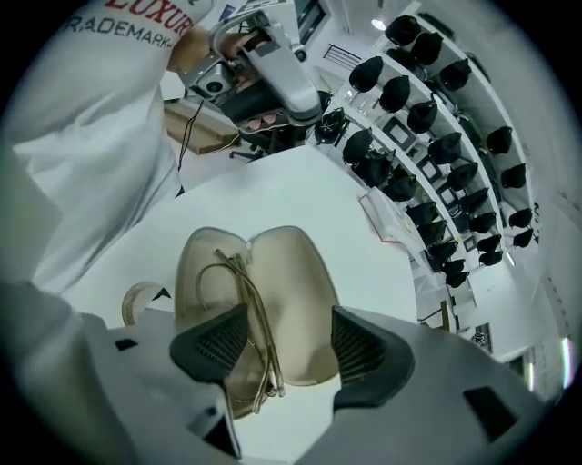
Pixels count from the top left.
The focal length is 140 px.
[request] I'd like the distance from the camera to point (212,262). (in cm)
[reply] Approx. 11.8 centimetres.
[request] Would you say point (291,230) or point (362,269) is farther from the camera?
[reply] Point (362,269).
[request] Is point (372,218) further back in the scene than point (321,244)?
[reply] Yes.
